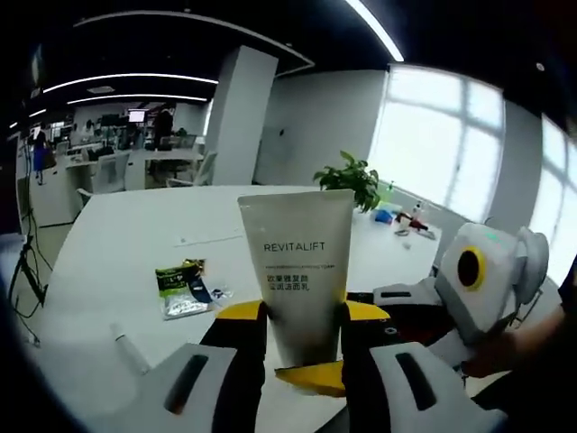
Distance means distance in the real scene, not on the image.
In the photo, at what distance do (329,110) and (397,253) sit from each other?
2679 mm

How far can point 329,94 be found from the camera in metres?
2.641

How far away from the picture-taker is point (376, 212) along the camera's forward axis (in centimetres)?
120.7

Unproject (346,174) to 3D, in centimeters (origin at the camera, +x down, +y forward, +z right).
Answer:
(-22.4, 96.8, 28.4)

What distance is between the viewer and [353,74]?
2.273 metres

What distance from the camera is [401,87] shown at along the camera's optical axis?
73.23 inches

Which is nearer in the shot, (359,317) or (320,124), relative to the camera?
(359,317)

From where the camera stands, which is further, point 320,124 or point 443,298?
point 320,124

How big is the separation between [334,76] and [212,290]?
11.137 ft

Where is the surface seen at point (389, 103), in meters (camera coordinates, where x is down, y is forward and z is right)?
(-1.568, 2.061, 1.327)

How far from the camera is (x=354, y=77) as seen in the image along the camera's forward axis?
2273mm

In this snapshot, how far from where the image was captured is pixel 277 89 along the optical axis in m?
3.416

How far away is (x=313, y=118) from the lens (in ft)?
9.607

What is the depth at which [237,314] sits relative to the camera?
3.56 inches

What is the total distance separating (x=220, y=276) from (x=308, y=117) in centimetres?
318.4

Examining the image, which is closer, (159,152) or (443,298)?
(443,298)

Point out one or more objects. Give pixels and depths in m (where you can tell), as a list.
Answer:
- REVITALIFT tube (298, 275): 0.096 m
- white table (117, 244)
- green sachet (183, 287): 0.367 m

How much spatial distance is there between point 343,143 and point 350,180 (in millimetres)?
1951
